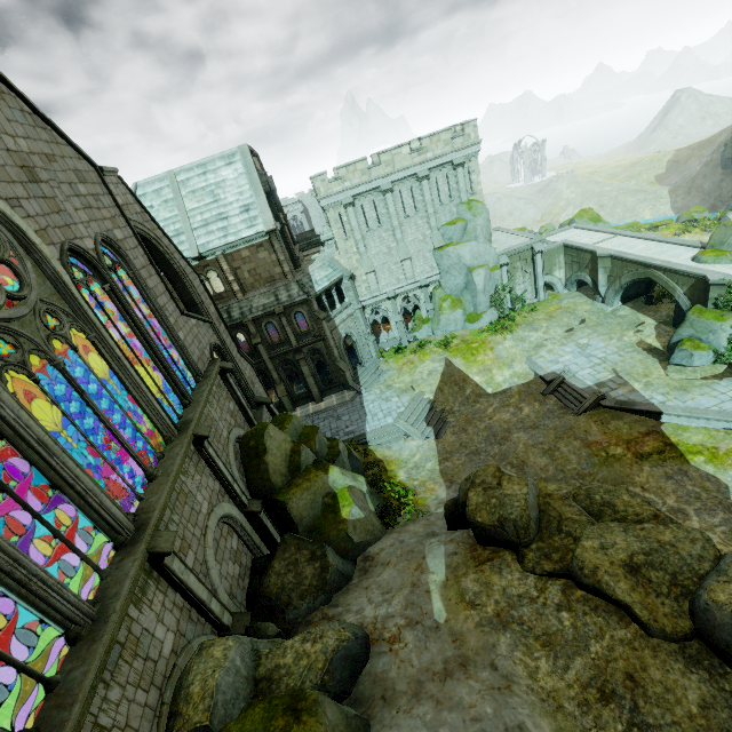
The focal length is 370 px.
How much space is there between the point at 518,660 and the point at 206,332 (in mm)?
18957

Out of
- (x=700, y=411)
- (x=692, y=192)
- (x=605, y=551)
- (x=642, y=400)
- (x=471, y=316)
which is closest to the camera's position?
(x=605, y=551)

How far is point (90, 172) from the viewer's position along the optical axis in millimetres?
14250

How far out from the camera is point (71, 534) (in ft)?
63.1

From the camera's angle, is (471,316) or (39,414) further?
(471,316)

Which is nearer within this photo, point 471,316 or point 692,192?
point 471,316

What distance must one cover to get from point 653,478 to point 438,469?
1132cm

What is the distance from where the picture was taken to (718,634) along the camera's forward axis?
316 inches

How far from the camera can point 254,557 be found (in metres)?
15.9

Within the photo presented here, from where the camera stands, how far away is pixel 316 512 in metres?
16.5

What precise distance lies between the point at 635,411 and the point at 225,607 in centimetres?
2370

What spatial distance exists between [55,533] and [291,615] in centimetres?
788

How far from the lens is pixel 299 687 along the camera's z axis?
28.3 ft

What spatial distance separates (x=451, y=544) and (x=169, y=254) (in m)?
18.6

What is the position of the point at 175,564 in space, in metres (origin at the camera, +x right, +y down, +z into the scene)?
(-5.26, 5.48, 10.11)

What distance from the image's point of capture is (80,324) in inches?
427

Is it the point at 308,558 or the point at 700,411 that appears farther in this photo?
the point at 700,411

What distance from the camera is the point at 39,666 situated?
53.1 ft

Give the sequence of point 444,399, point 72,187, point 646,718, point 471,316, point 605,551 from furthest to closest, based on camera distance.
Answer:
point 471,316
point 444,399
point 72,187
point 605,551
point 646,718

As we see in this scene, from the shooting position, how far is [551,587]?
1031cm

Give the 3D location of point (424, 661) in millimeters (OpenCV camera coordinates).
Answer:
(1475, 7403, 9164)

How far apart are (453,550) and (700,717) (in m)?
6.71

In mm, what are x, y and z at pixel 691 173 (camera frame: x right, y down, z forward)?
(57067, -33799, 64188)
